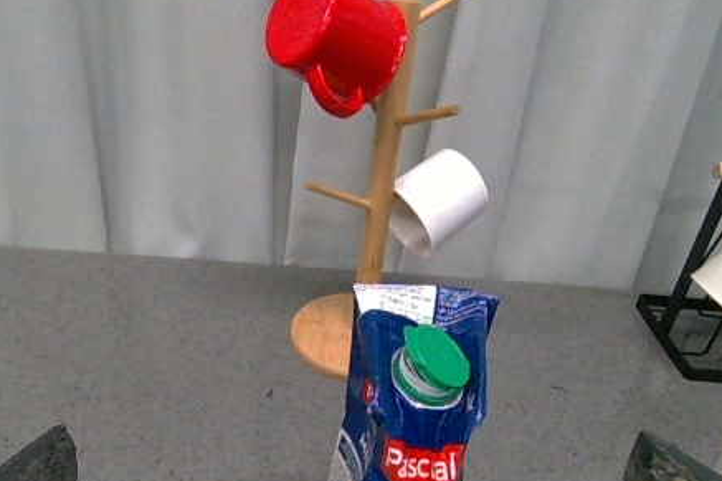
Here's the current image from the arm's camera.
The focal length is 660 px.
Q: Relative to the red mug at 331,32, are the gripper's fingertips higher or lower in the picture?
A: In the picture, the gripper's fingertips appear lower than the red mug at 331,32.
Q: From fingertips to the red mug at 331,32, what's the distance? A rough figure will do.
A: Estimated at 15 in.
